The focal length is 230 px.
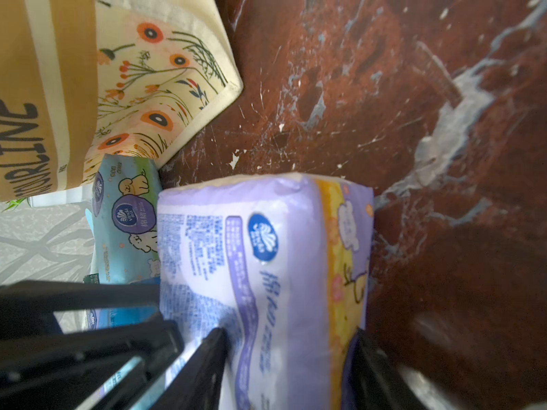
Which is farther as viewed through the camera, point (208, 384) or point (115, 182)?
point (115, 182)

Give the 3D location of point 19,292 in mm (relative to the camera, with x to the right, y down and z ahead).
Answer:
(-117, 38, 113)

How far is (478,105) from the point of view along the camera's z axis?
0.073 metres

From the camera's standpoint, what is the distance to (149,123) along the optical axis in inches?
9.75

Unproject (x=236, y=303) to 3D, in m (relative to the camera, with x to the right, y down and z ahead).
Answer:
(-0.012, 0.032, 0.080)

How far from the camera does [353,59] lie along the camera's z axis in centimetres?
10.5

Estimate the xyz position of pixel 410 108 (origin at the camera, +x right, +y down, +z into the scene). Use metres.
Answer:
(0.054, -0.036, 0.088)

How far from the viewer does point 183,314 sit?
107mm

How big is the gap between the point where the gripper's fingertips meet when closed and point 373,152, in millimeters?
82

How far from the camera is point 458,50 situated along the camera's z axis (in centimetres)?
7.7

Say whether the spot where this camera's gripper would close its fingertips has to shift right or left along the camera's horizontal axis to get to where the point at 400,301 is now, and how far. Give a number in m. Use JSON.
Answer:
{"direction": "right", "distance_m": 0.047}

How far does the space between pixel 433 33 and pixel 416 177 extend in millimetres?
49

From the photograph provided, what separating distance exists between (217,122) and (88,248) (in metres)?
0.773

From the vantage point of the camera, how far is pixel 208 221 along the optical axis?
0.088 metres

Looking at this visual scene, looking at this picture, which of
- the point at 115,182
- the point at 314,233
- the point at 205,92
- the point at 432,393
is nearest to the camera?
the point at 314,233

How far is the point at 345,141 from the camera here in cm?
10.9

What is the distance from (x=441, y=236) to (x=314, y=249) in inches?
2.12

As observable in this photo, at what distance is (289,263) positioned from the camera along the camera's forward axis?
6.4 cm

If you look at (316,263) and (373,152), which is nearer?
(316,263)

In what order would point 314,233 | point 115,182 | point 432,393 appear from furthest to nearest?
point 115,182
point 432,393
point 314,233

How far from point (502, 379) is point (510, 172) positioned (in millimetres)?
63

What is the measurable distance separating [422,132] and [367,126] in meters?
0.022

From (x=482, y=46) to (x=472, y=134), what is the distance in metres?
0.026

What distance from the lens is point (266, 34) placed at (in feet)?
0.480

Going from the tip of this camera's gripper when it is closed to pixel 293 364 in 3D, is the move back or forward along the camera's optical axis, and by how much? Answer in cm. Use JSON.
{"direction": "back", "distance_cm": 2.8}

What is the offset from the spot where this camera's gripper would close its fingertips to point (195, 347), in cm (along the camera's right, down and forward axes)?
(-3.9, 0.6, 0.6)
